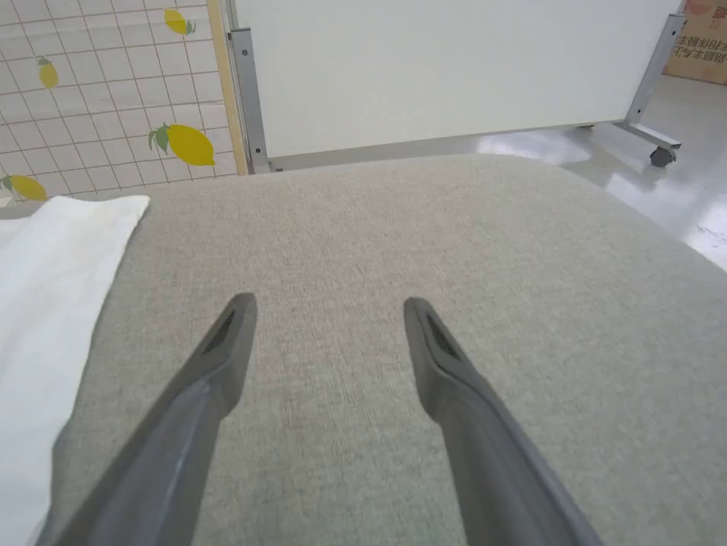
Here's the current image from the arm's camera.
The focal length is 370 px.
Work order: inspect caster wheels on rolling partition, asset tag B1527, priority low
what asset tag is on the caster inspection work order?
The asset tag is B1527.
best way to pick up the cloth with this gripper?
Pinch a corner and lift slowly
please estimate depth for the white panel at 438,68
Answer in cm. No need to be exact. Tell me briefly.
Around 94 centimeters.
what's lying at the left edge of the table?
A white cloth
Depth order question: does the spot at pixel 659,160 come after the spot at pixel 163,64 going away from the camera?
Yes
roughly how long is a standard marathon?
About 42.2 km
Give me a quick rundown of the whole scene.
Two dark gripper fingers are open over a grey surface, with a white cloth off to the left. Behind it are a white panel in a metal frame on casters and a grid-patterned backdrop with yellow lemons. A cardboard box sits on the shiny floor at the top right.
